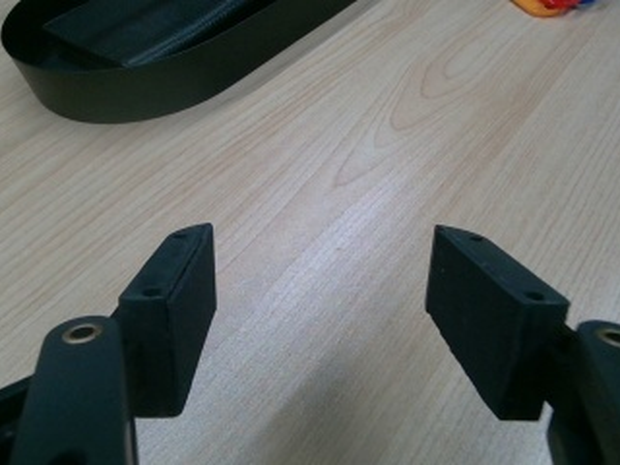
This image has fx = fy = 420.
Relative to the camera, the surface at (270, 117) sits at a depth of two hundred sixteen millimetres.
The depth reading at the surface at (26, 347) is one hundred forty-four millimetres.
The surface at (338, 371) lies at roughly one hundred thirty-six millimetres from the camera.
